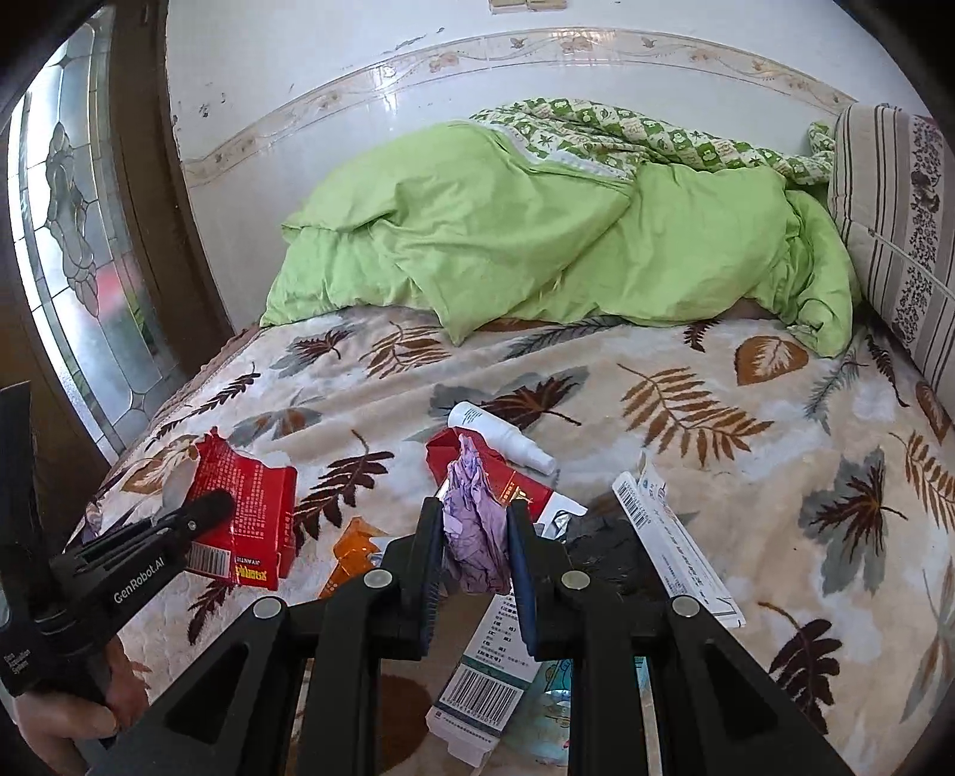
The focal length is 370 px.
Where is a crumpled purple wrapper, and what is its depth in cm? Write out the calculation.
Pixel: (474, 537)
Endpoints: (443, 516), (506, 512)
Span in pixels = √((506 - 443)² + (516 - 512)²) = 63 px
Physical span ≈ 1.9 cm
Depth = focal length × physical span / span in pixels = 370 × 1.9 / 63 = 11.2 cm
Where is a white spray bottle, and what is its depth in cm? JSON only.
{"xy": [501, 436], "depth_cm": 28.6}
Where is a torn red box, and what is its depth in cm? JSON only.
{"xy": [250, 519], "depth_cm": 18.3}
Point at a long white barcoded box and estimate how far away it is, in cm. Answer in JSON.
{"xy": [674, 537], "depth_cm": 17.2}
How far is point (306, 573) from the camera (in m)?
0.227
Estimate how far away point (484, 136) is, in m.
0.482
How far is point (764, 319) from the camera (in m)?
0.439
